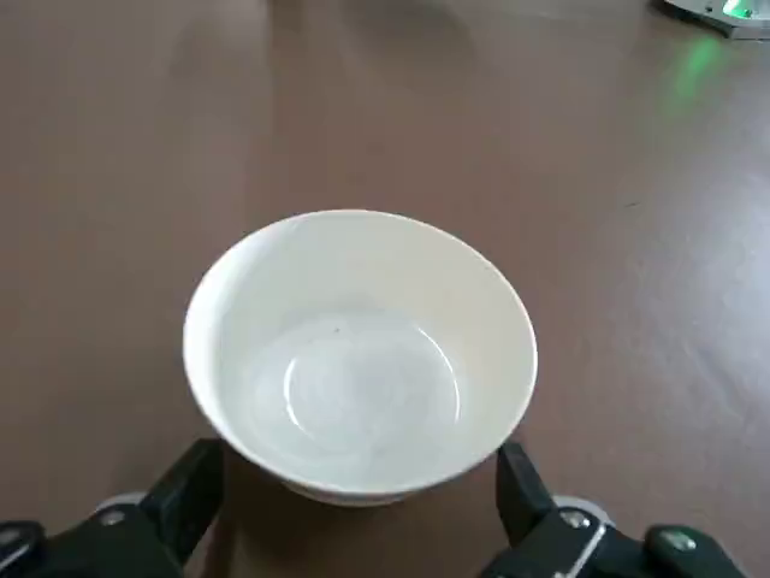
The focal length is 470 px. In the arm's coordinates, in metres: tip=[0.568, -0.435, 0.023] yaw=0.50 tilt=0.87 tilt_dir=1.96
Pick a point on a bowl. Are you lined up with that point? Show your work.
Bowl: at (359, 363)
Where the gripper would land, going straight down: (358, 469)
Gap right in the picture ≈ -0.002 m
Gap up in the picture ≈ 0.046 m
Picture right, in the arm's axes = (cos(yaw), sin(yaw)) = (cos(0.50), sin(0.50)) = (0.878, 0.479)
Picture up, in the arm's axes = (-sin(yaw), cos(yaw)) = (-0.479, 0.878)
Move = gap right × picture right + gap up × picture up = -0.002 × (0.878, 0.479) + 0.046 × (-0.479, 0.878) = (-0.024, 0.039) m
New position = tip + move = (0.568, -0.435) + (-0.024, 0.039) = (0.544, -0.396) m
Length of the move = √((-0.024)² + 0.039²) = 0.046 m
Lined up (within 0.02 m)? 0.046 ≥ 0.02, so no
